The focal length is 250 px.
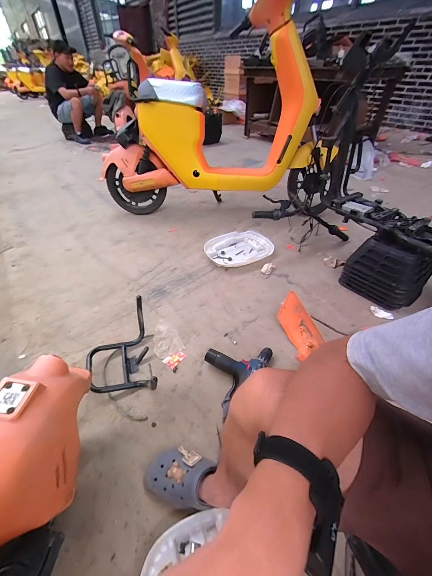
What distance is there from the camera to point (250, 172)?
58.11 inches

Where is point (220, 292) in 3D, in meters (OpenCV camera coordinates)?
(0.018, 0.018, 1.092)

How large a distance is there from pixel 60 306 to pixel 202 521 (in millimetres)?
926

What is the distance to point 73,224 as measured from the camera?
1.557 m

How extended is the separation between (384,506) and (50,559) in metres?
0.510

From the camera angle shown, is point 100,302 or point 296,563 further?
point 100,302

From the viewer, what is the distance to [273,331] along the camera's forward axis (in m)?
0.942

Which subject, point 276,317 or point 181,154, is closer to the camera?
point 276,317

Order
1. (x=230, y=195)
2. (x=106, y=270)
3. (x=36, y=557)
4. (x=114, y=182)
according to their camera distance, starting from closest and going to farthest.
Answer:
(x=36, y=557)
(x=106, y=270)
(x=114, y=182)
(x=230, y=195)

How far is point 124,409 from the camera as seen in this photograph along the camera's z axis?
72.9cm

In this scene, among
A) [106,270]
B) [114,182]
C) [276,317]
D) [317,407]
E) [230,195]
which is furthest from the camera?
[230,195]

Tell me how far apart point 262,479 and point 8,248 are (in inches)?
67.41

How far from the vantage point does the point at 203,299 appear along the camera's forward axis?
1.066 metres

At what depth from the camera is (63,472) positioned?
40.3 cm

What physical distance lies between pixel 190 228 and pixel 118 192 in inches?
21.52

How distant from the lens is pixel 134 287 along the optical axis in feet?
3.697

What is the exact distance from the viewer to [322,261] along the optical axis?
4.131 feet

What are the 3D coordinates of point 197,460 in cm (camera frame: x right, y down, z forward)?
(-4.5, 41.5, 59.3)

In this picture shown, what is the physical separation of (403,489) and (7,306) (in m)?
1.351

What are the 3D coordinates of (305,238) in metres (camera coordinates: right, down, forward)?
(0.503, -0.278, 1.383)

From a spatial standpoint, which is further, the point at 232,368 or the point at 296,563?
the point at 232,368

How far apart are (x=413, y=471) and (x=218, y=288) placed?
0.880 metres

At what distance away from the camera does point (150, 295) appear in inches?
42.74
